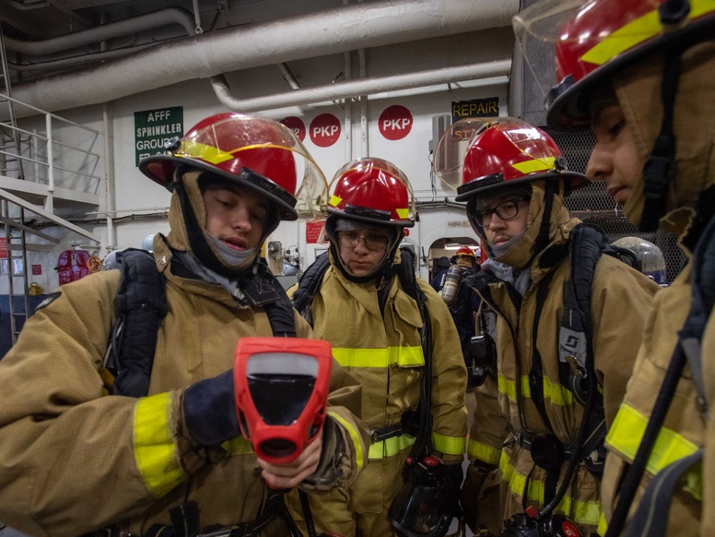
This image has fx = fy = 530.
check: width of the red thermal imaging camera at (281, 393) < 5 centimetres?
No
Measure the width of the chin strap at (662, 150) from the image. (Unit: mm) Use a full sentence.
Width-wise, the chin strap at (662, 150) comes in at 26 millimetres.
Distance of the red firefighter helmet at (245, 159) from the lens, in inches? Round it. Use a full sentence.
The range from the camera to the red firefighter helmet at (245, 159) is 38 inches.
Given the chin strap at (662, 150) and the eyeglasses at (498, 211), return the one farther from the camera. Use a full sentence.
When the chin strap at (662, 150) and the eyeglasses at (498, 211) are compared by camera distance, the farther is the eyeglasses.
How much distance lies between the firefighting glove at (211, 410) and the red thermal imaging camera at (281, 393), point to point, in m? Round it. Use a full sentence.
The distance of the firefighting glove at (211, 410) from the red thermal imaging camera at (281, 393) is about 0.11 metres.
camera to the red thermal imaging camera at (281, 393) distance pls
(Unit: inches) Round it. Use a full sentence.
In this image, the depth of the red thermal imaging camera at (281, 393) is roughly 29 inches.
